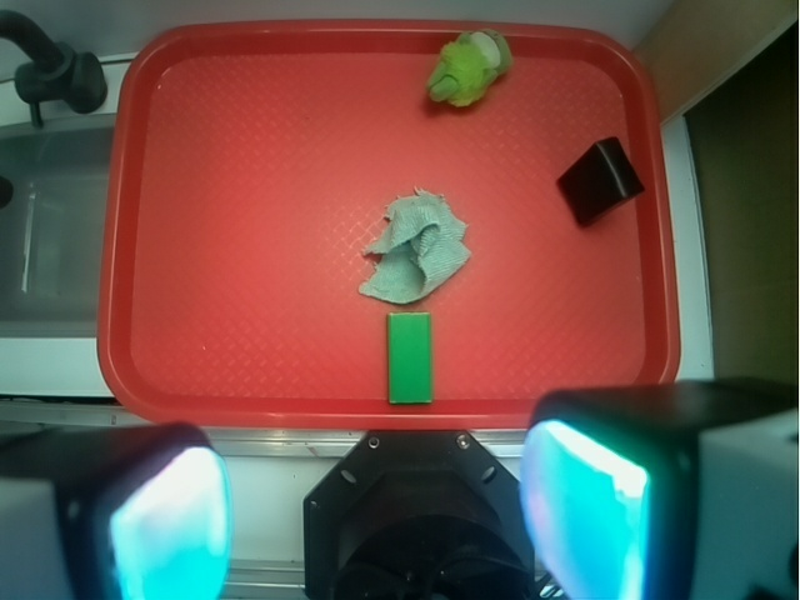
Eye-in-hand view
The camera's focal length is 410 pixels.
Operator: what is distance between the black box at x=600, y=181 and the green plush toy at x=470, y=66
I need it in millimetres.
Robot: The green plush toy at x=470, y=66 lies at a distance from the black box at x=600, y=181 of about 119 millimetres.
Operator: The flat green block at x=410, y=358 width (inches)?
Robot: Measured across, the flat green block at x=410, y=358 comes to 1.2 inches.
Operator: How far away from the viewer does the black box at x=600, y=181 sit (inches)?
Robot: The black box at x=600, y=181 is at a depth of 10.5 inches.
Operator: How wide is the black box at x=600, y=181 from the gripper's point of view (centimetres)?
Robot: The black box at x=600, y=181 has a width of 5.1 centimetres.
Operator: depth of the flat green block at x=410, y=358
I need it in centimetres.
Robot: Looking through the camera, the flat green block at x=410, y=358 is about 27.9 centimetres away.
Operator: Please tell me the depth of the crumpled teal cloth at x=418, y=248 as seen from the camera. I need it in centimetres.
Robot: The crumpled teal cloth at x=418, y=248 lies at roughly 27.7 centimetres from the camera.
